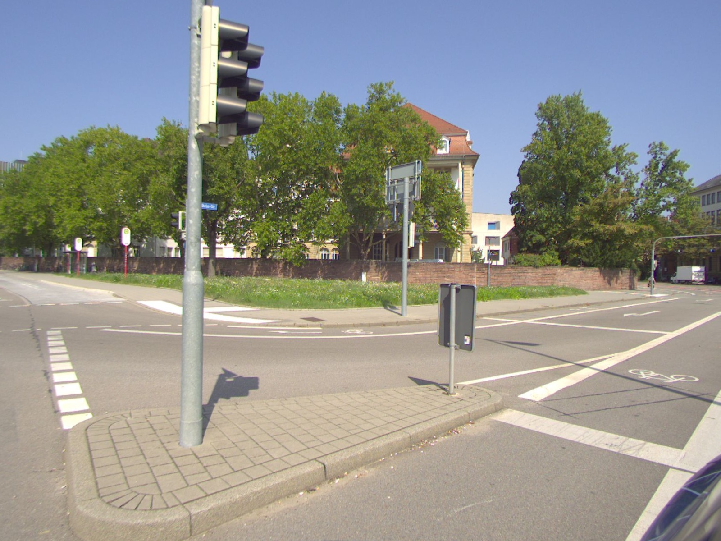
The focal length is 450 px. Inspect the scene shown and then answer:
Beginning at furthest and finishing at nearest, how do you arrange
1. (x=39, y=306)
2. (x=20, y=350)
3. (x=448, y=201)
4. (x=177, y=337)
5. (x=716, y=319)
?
(x=448, y=201) → (x=716, y=319) → (x=39, y=306) → (x=177, y=337) → (x=20, y=350)

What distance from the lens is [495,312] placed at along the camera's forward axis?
18016mm

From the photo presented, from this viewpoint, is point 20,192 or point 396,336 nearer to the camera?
point 396,336

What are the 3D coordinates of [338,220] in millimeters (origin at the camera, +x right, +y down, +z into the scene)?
(-2127, -4497, 41491)

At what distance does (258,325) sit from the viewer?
1206 cm

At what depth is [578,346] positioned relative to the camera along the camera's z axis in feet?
32.0

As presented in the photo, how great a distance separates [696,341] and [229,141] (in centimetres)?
1171

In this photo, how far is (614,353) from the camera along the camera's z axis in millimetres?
8952

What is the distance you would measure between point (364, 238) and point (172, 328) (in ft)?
121

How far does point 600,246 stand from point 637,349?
1642 inches

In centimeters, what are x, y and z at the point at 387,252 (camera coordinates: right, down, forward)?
(325, -215, 5511)

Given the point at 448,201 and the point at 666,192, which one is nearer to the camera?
the point at 448,201

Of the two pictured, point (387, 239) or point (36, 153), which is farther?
point (36, 153)

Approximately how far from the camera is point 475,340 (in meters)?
10.6

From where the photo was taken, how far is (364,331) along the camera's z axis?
11.8m

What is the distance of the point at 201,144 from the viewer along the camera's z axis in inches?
132

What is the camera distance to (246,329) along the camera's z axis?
1125 cm

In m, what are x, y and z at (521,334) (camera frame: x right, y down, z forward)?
(4.09, 1.58, 11.70)

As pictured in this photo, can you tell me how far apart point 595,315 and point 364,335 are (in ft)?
37.5

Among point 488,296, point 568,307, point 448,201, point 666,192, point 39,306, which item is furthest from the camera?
point 666,192

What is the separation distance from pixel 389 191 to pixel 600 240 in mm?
39466

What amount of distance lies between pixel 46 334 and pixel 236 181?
75.6ft

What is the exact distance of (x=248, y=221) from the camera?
156ft
